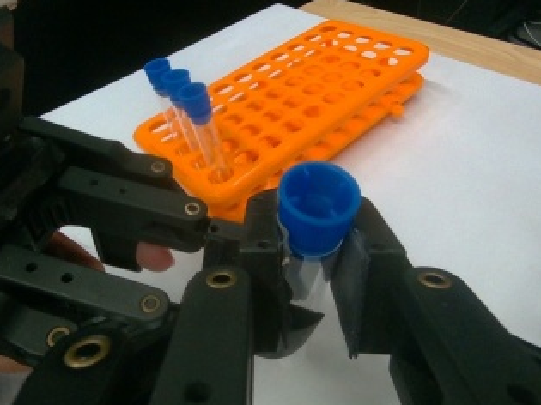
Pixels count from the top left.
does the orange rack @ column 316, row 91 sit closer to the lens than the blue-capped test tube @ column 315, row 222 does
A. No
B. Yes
A

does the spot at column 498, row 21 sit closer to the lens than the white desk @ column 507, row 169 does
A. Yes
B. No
B

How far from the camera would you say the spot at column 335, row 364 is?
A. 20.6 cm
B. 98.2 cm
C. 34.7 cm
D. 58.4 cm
A

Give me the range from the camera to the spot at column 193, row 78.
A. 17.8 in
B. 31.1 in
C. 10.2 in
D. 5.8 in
A

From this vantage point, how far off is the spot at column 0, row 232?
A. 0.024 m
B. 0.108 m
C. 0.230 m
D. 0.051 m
B

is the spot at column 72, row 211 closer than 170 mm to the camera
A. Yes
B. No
A

